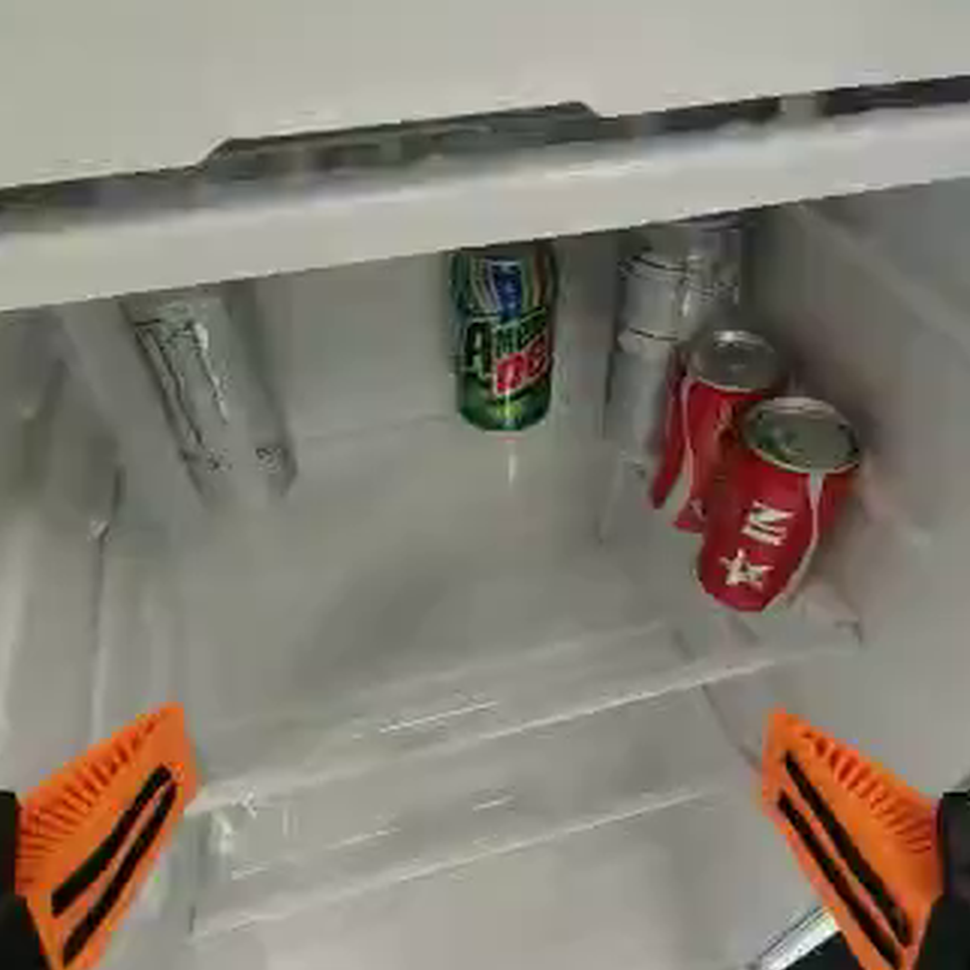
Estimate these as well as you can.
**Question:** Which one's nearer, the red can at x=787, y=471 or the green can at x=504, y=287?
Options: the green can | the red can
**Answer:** the red can

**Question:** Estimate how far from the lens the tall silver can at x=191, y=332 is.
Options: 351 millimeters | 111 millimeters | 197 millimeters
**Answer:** 351 millimeters

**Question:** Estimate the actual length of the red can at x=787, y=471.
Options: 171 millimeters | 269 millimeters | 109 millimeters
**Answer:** 109 millimeters

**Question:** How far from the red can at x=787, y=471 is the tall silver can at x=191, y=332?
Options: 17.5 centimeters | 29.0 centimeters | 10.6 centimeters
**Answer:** 29.0 centimeters

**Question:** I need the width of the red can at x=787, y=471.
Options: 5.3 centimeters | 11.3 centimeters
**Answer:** 5.3 centimeters

